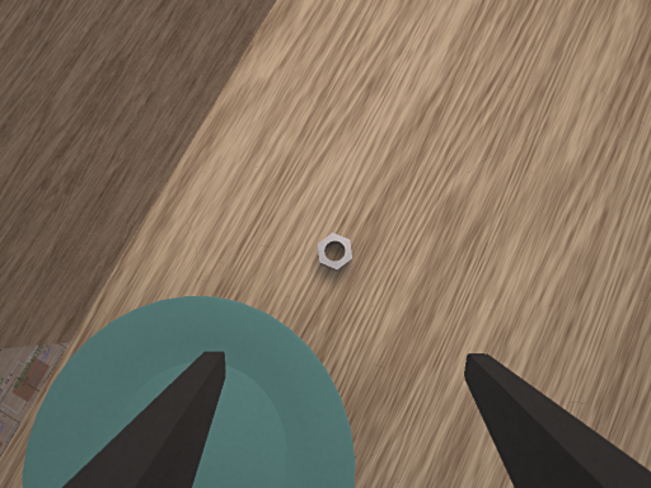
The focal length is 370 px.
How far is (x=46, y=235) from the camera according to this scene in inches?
25.75

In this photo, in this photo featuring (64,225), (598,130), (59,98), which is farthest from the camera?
(64,225)

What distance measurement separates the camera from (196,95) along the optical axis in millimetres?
862

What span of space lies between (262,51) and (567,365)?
14.43 inches

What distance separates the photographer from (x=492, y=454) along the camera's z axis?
10.40 inches

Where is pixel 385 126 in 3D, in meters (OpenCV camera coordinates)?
(0.053, -0.102, 0.318)

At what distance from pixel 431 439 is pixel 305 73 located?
320 mm

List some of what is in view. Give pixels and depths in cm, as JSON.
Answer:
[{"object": "plate", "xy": [256, 413], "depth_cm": 27.5}, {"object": "nut", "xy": [342, 244], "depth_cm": 28.8}]

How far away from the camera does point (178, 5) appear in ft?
2.278

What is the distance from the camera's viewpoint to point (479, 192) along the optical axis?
30.2 centimetres

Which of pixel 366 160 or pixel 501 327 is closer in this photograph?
pixel 501 327

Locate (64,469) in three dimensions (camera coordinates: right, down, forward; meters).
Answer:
(-0.189, 0.163, 0.265)

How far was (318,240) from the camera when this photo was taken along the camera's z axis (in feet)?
0.990

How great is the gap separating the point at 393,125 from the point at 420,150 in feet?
0.107

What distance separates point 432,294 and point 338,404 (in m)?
0.110

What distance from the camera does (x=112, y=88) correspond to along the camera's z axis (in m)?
0.643

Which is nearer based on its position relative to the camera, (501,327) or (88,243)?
(501,327)

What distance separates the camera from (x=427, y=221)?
30.0 centimetres
